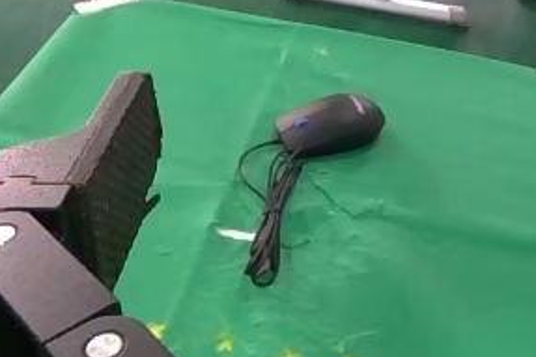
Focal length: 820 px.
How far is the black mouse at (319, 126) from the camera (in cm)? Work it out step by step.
Real size: about 9.9 cm
Edge pixels: (279, 135), (384, 114)
Size in the image = sqrt((384 - 279)^2 + (135 - 114)^2) = 107 px
Depth = focal length * real size / size in the image = 820 * 9.9 / 107 = 75.9 cm
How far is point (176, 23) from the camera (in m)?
0.901
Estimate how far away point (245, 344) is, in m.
0.576
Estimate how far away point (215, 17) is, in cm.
91.5
